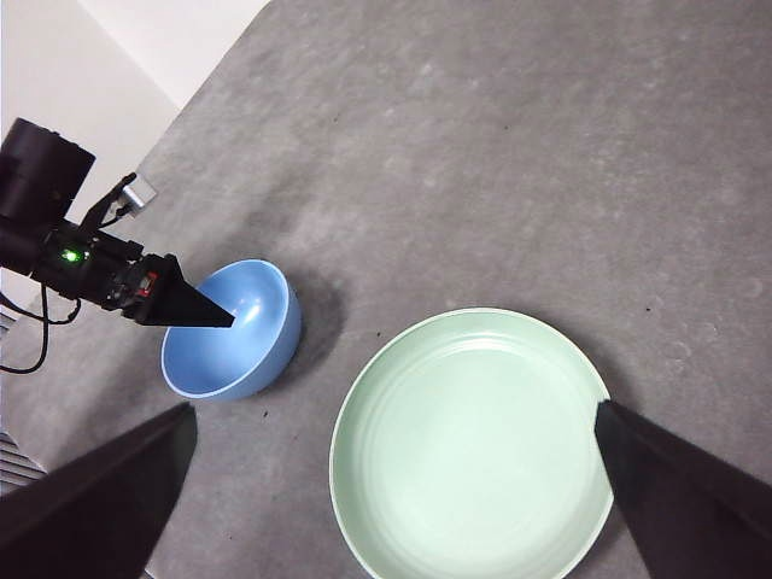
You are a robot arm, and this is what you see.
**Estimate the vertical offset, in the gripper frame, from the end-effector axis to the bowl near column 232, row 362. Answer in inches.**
7.1 in down.

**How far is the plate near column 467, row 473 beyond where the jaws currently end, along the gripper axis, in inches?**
~7.7 in.

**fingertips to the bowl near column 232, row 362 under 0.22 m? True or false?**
False.

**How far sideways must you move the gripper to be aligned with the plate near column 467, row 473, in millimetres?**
48 mm right.

